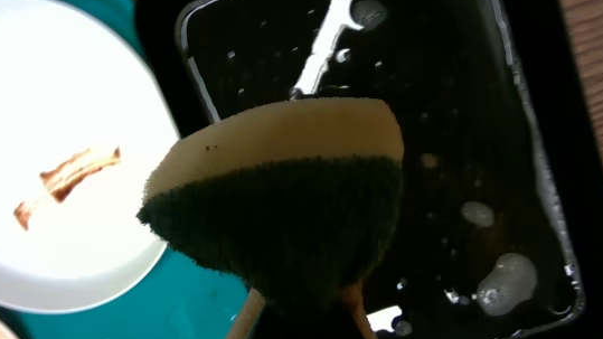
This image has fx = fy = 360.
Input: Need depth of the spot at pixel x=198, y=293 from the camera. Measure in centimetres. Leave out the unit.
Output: 24.0
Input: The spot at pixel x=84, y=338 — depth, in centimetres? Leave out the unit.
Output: 25.2
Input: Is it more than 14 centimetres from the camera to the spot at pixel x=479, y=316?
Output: yes
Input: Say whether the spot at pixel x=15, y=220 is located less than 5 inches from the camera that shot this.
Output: no
